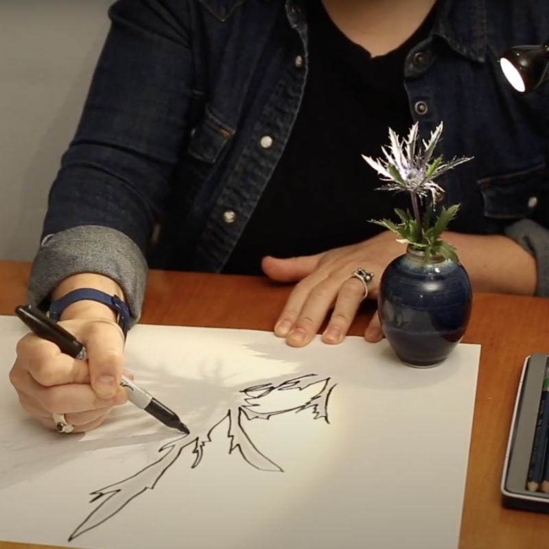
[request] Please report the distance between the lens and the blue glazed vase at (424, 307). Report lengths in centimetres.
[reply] 96.4 cm.
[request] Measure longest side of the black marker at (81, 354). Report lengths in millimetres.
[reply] 152 mm.
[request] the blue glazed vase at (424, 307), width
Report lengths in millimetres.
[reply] 68 mm.
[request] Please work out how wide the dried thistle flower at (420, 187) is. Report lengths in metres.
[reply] 0.099 m.
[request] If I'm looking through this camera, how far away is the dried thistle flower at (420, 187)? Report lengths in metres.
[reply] 0.941 m.
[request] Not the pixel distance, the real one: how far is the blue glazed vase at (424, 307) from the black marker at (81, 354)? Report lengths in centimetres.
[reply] 25.4 cm.
